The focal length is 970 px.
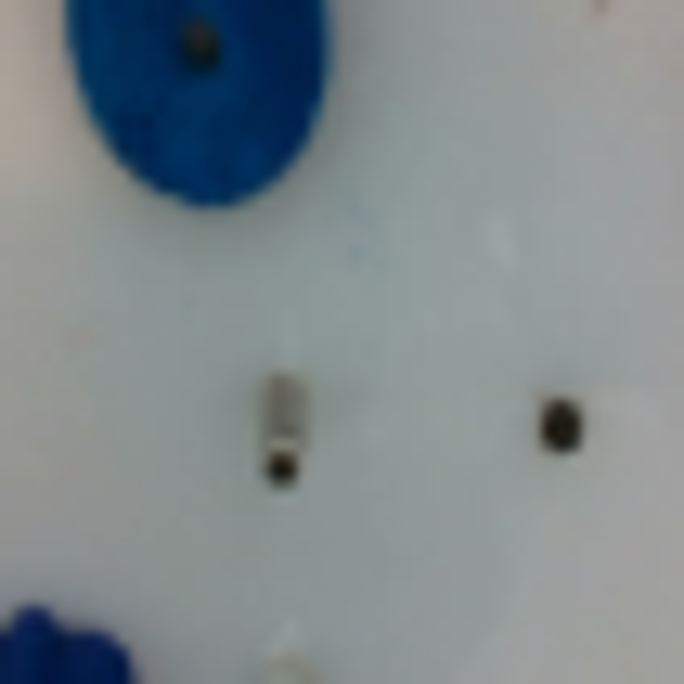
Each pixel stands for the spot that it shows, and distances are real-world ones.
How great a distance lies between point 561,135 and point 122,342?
0.19m

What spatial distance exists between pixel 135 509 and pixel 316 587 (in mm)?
87

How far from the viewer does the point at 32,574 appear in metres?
0.45

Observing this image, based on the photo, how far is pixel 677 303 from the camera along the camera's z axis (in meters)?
0.36

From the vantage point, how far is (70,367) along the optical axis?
1.324 ft

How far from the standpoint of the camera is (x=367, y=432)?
39.2 cm

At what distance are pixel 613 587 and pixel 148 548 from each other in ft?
0.68

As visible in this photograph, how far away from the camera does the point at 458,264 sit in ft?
1.19

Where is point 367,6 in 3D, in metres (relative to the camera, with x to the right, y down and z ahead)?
(0.009, -0.118, 0.327)

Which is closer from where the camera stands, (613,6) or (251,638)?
(613,6)

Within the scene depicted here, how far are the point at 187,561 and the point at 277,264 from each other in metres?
0.15

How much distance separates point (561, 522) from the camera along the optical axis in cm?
40.0

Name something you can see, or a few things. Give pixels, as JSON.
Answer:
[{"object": "blue gear", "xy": [187, 19]}]

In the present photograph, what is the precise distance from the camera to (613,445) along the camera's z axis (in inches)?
15.12

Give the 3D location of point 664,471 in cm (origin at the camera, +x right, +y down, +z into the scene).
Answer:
(13.3, 5.4, 38.7)

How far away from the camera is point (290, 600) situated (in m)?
0.43
